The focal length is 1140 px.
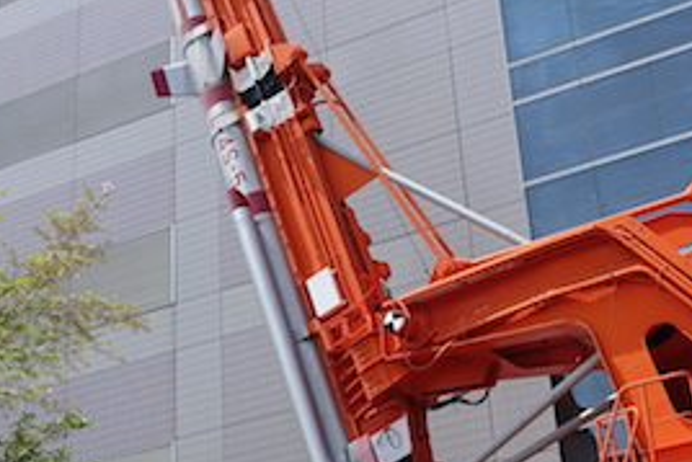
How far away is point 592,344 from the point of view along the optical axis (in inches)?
458

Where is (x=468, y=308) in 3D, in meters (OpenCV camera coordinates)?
(1.36, 0.86, 12.56)

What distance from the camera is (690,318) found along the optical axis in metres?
10.9

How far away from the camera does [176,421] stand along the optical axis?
75.0 feet

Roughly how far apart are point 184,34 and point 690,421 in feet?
30.1

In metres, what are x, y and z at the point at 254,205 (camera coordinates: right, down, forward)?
(-1.13, -0.31, 14.77)

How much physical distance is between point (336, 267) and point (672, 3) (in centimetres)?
1030

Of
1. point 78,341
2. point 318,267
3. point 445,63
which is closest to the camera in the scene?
point 318,267

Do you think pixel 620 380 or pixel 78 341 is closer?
pixel 620 380

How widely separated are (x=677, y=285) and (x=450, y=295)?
8.89ft

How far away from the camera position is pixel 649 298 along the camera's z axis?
1126 centimetres

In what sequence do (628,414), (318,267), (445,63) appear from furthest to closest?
(445,63) → (318,267) → (628,414)

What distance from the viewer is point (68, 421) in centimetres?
1654

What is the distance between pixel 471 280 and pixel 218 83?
4.97 m

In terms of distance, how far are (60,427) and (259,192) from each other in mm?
4850

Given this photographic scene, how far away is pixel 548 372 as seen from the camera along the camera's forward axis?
12976mm

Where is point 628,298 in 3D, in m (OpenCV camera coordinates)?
(2.88, 0.68, 11.37)

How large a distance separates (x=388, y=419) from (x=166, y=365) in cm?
1124

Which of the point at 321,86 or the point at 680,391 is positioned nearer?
the point at 680,391

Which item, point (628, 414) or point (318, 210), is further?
point (318, 210)

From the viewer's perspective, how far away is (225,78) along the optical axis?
15.6 meters

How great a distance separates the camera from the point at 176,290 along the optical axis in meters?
24.2

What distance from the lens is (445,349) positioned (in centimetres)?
1255
